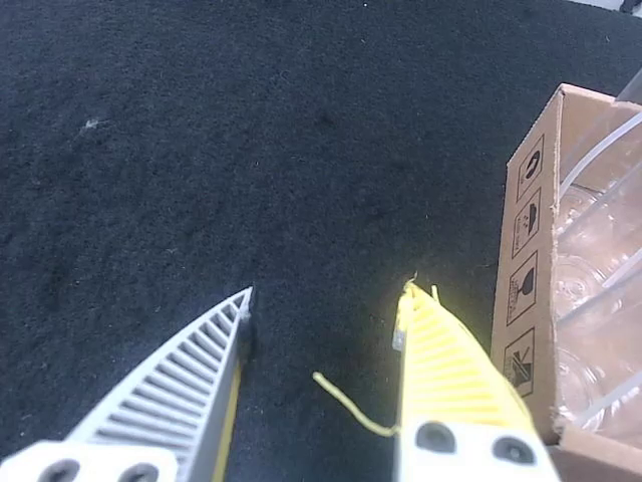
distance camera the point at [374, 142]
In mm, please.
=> 244
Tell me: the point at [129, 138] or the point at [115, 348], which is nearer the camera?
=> point at [115, 348]
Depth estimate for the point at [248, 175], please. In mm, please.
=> 223
